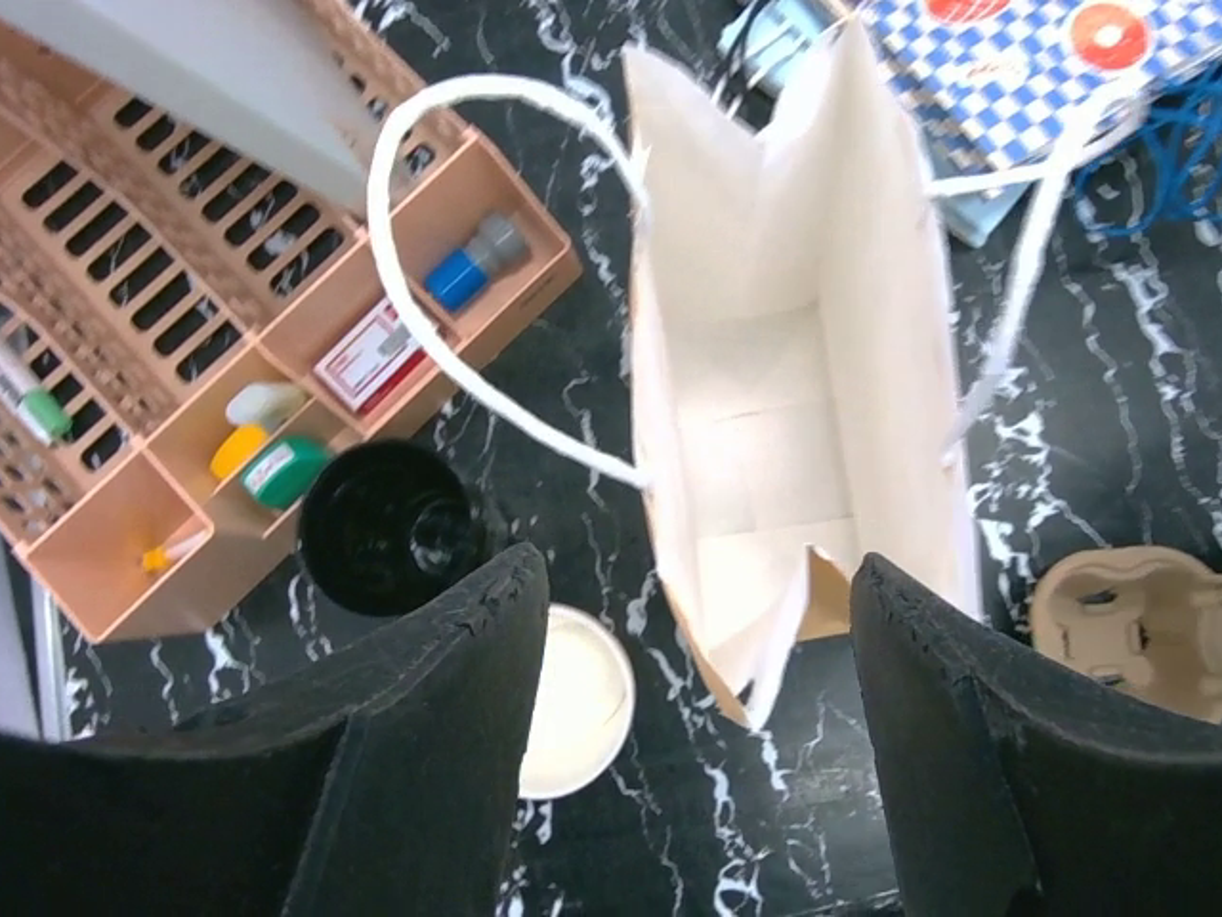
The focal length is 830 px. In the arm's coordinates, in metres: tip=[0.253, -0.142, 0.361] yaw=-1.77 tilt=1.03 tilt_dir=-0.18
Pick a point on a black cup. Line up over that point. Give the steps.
Black cup: pixel (394, 526)
Spot straight below the gripper: (721, 584)
Error right in the image ≈ -0.185 m
Error up in the image ≈ 0.032 m
Image right, in the arm's axes = (cos(yaw), sin(yaw)) = (cos(-1.77), sin(-1.77)) = (-0.198, -0.980)
Image up, in the arm's axes = (-sin(yaw), cos(yaw)) = (0.980, -0.198)
Move = error right × image right + error up × image up = -0.185 × (-0.198, -0.980) + 0.032 × (0.980, -0.198) = (0.068, 0.175) m
New position = tip + move = (0.253, -0.142) + (0.068, 0.175) = (0.321, 0.033) m
Distance to move = √(0.068² + 0.175²) = 0.188 m
Lined up before the move (within 0.02 m)? 0.188 ≥ 0.02, so no
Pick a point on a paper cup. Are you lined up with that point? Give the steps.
Paper cup: pixel (585, 679)
Spot straight below the gripper: (721, 584)
Error right in the image ≈ -0.063 m
Error up in the image ≈ -0.046 m
Image right, in the arm's axes = (cos(yaw), sin(yaw)) = (cos(-1.77), sin(-1.77)) = (-0.198, -0.980)
Image up, in the arm's axes = (-sin(yaw), cos(yaw)) = (0.980, -0.198)
Move = error right × image right + error up × image up = -0.063 × (-0.198, -0.980) + (-0.046) × (0.980, -0.198) = (-0.033, 0.071) m
New position = tip + move = (0.253, -0.142) + (-0.033, 0.071) = (0.220, -0.071) m
Distance to move = √((-0.033)² + 0.071²) = 0.078 m
Lined up (within 0.02 m)? 0.078 ≥ 0.02, so no
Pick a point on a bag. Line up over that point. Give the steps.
Bag: pixel (793, 476)
Spot straight below the gripper: (721, 584)
Error right in the image ≈ 0.044 m
Error up in the image ≈ 0.065 m
Image right, in the arm's axes = (cos(yaw), sin(yaw)) = (cos(-1.77), sin(-1.77)) = (-0.198, -0.980)
Image up, in the arm's axes = (-sin(yaw), cos(yaw)) = (0.980, -0.198)
Move = error right × image right + error up × image up = 0.044 × (-0.198, -0.980) + 0.065 × (0.980, -0.198) = (0.055, -0.056) m
New position = tip + move = (0.253, -0.142) + (0.055, -0.056) = (0.308, -0.198) m
Distance to move = √(0.055² + (-0.056)²) = 0.078 m
Lined up before the move (within 0.02 m)? 0.078 ≥ 0.02, so no
